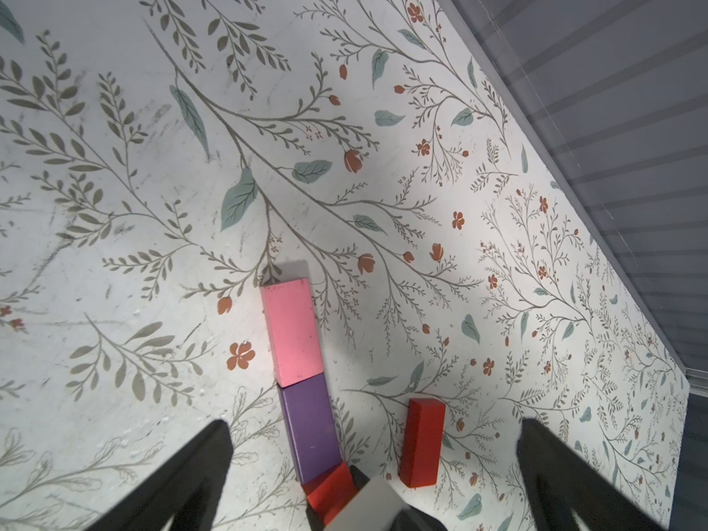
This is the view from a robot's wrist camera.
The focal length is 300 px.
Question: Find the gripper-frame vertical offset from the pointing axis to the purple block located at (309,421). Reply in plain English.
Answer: The gripper's vertical error to the purple block located at (309,421), expressed in its own frame, is 8.1 cm down.

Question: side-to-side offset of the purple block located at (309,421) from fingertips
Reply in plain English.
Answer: I need to move sideways to line up with the purple block located at (309,421), and the move is 4.0 cm left.

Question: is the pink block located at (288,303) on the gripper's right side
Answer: no

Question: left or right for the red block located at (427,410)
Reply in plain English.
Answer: In this image, the red block located at (427,410) sits on the gripper's right.

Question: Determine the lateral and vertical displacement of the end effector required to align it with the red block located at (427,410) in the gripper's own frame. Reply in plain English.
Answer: Aligning the claw with the red block located at (427,410) in gripper coordinates takes 4.5 cm right and 11.8 cm down.

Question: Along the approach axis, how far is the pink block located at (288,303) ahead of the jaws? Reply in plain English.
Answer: The approach depth from the fingertips to the pink block located at (288,303) is about 9.5 cm.

